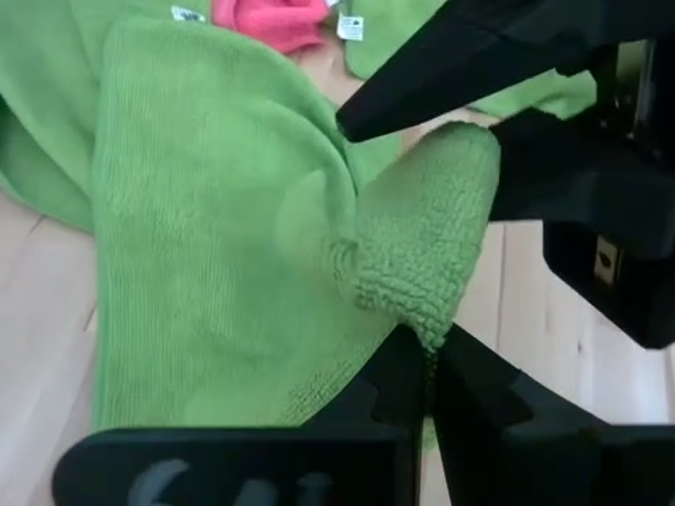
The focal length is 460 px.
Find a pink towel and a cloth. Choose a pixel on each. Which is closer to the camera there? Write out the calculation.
Pink towel: at (280, 21), depth ≈ 36.0 cm
Cloth: at (561, 96), depth ≈ 44.1 cm
Compare the depths: 36.0 < 44.1
Answer: pink towel
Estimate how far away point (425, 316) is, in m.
0.091
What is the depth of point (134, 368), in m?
0.237
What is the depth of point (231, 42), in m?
0.342
